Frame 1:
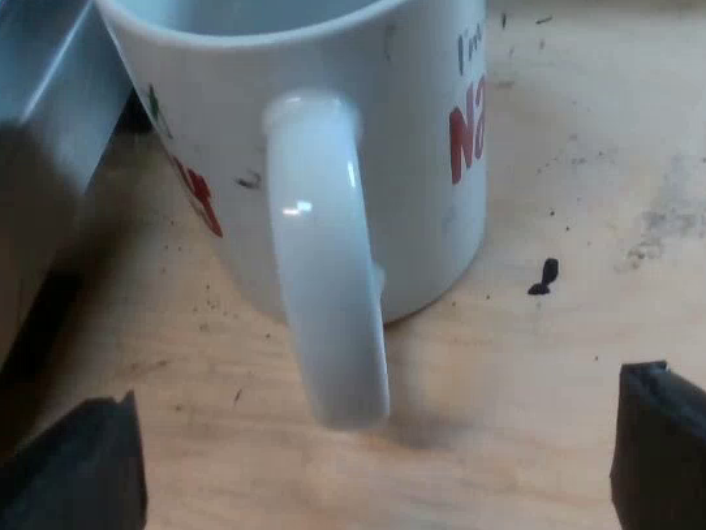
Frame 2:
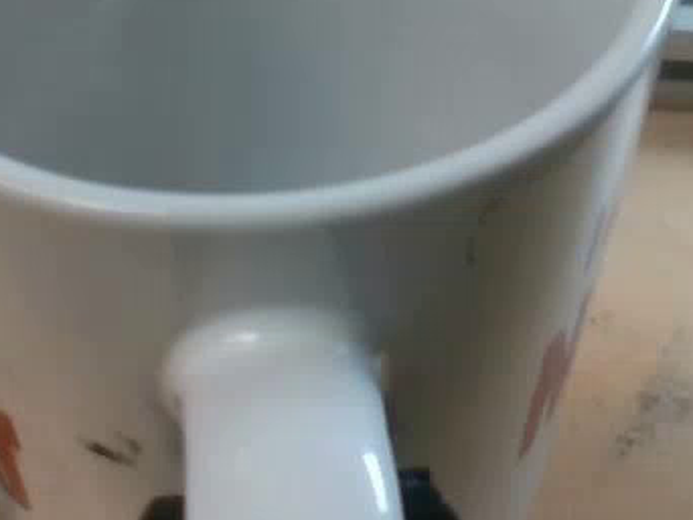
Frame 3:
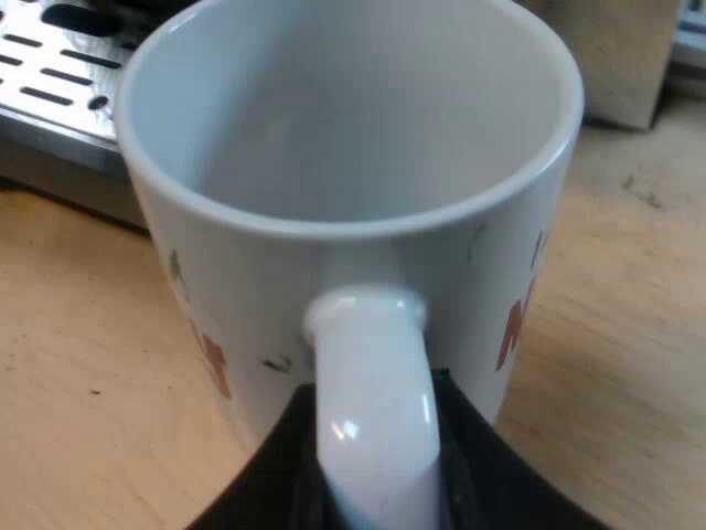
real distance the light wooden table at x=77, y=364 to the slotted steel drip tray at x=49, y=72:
6 inches.
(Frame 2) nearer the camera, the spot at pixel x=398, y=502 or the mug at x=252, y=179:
The spot at pixel x=398, y=502.
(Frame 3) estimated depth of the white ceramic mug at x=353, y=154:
7 inches.
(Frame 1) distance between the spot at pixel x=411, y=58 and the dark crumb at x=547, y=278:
3 inches.
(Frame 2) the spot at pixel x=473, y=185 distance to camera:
4 inches.
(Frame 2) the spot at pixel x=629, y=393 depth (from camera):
13 inches.
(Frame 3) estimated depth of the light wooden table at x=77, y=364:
13 inches.
